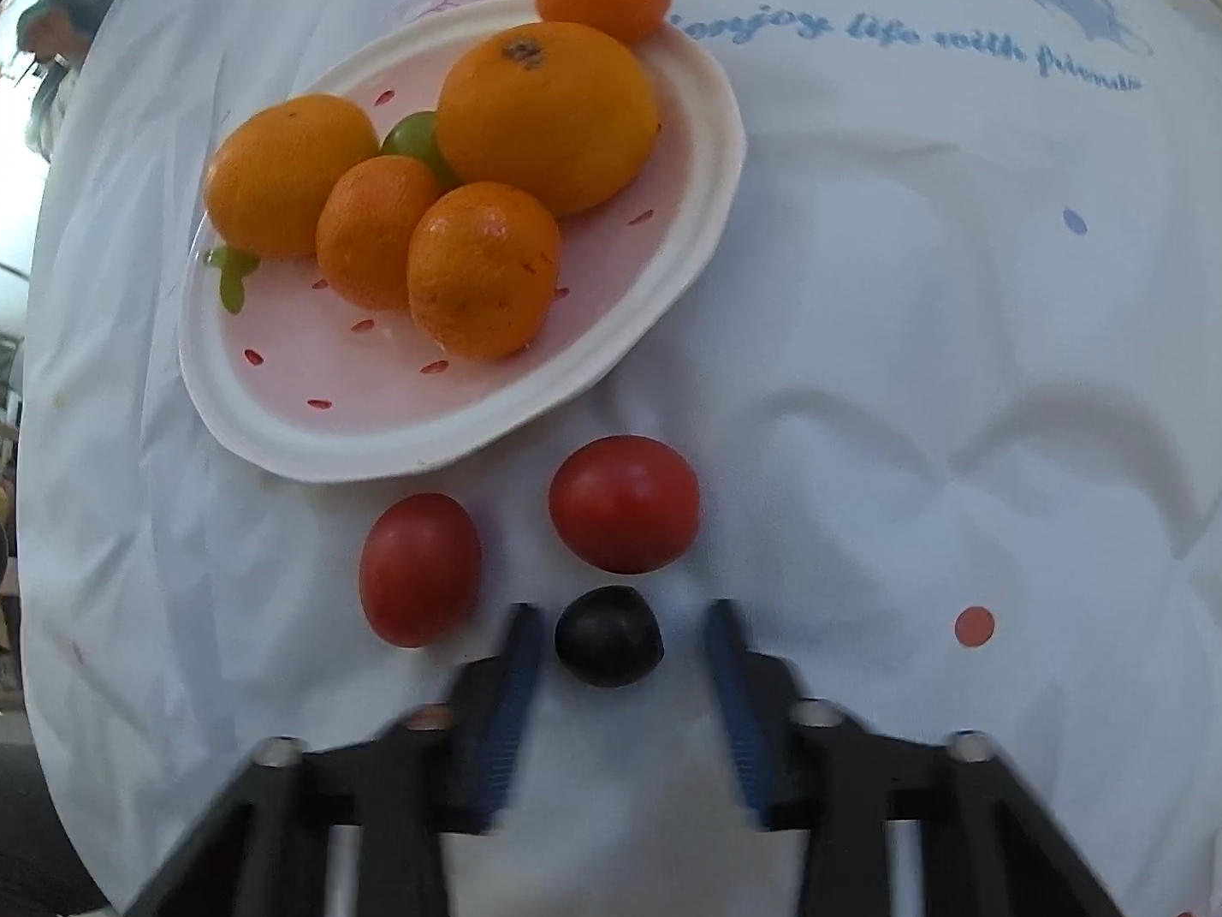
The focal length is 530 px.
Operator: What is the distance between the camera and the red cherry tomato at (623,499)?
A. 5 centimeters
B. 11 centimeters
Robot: B. 11 centimeters
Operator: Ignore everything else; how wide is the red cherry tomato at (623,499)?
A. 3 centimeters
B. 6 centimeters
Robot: A. 3 centimeters
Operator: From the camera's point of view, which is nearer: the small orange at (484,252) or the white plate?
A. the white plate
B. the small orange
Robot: B. the small orange
